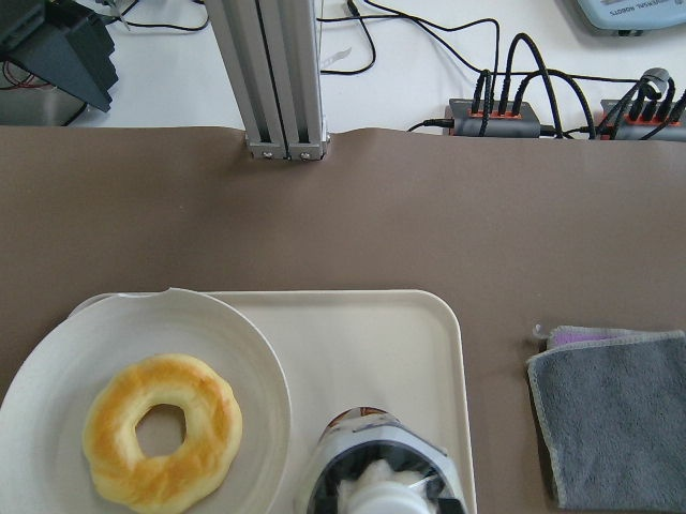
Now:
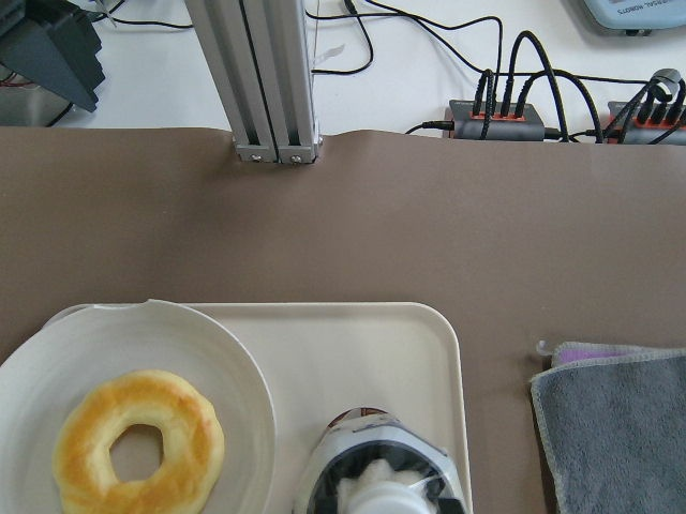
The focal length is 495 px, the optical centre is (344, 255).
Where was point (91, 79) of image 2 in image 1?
[105, 80]
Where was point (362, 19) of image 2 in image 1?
[365, 21]
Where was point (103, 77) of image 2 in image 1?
[116, 78]
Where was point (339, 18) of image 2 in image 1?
[342, 20]
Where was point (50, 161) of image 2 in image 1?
[71, 159]
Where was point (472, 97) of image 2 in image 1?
[471, 96]
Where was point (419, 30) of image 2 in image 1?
[420, 31]
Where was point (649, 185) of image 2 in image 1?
[639, 179]
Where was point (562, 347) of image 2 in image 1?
[556, 331]
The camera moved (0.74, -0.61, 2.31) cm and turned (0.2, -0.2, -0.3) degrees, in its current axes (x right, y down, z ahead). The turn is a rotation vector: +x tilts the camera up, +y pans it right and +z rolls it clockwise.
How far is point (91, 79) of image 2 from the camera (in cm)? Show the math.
In image 1: (105, 80)
Lens distortion: small
Without the rotation = (105, 80) rotated by (-0.2, 0.2, 0.3) degrees = (108, 81)
Disparity in x = 108 - 91 = 17 px
Pixels from centre = 108 - 344 = -236 px
Depth = (focal length * move right - pixels from centre * move ahead) / disparity = (495 * 0.74 - (-236) * 2.31) / 17 = (366.3 - (-545.16)) / 17 = 911.46 / 17 = 53.6 cm
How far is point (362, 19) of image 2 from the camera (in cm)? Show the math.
In image 1: (365, 21)
Lens distortion: small
Without the rotation = (365, 21) rotated by (-0.2, 0.2, 0.3) degrees = (368, 23)
Disparity in x = 368 - 362 = 6 px, too small to triangulate
Estimated depth ~ 61.0 cm
